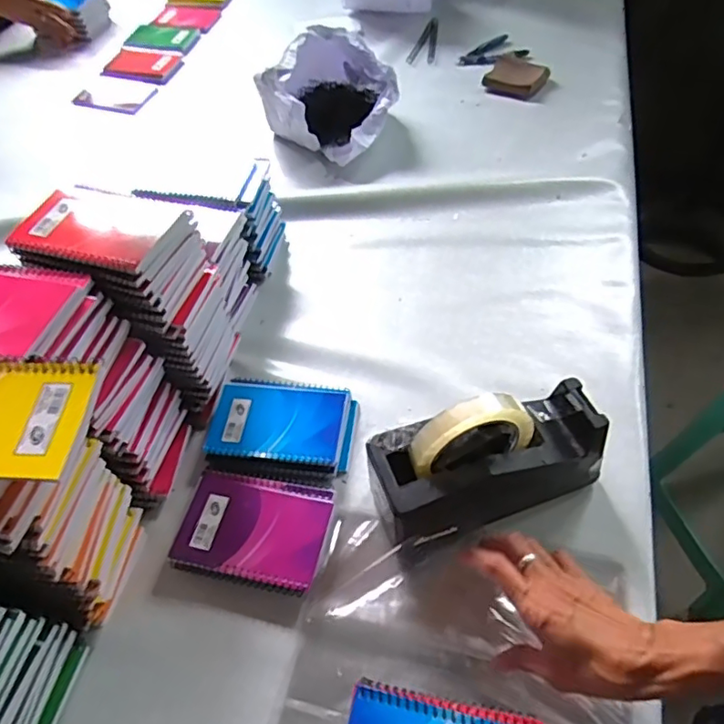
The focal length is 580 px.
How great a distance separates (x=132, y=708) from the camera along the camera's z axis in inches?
17.94

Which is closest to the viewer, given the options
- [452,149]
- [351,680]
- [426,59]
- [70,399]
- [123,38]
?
[70,399]

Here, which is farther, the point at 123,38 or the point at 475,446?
the point at 123,38

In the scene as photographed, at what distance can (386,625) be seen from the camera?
47.8 cm

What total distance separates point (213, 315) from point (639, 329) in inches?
18.56

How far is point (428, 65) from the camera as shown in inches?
41.19

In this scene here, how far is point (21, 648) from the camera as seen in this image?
0.410m

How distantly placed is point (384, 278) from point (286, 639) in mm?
432

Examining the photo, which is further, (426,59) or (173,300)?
(426,59)

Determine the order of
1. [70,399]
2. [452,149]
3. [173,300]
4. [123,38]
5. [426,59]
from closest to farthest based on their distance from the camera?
[70,399], [173,300], [452,149], [426,59], [123,38]

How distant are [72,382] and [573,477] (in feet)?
1.341

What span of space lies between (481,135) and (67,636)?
2.738 ft

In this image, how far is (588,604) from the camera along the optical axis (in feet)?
1.335

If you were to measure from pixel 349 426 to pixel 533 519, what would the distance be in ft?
0.650

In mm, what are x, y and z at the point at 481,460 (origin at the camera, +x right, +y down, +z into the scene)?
(96, 78, 460)

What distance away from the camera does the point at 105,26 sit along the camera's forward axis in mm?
1226

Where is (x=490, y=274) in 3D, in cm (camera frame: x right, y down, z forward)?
(16.0, -10.9, 72.1)

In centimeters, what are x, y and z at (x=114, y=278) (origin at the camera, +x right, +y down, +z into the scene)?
(-20.3, -6.8, 47.2)

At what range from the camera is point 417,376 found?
63.5 centimetres

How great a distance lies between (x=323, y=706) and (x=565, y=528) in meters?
0.255

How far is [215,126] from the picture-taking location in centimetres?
104.9

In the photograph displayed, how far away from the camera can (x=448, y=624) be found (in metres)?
0.472

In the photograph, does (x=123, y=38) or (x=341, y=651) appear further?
(x=123, y=38)
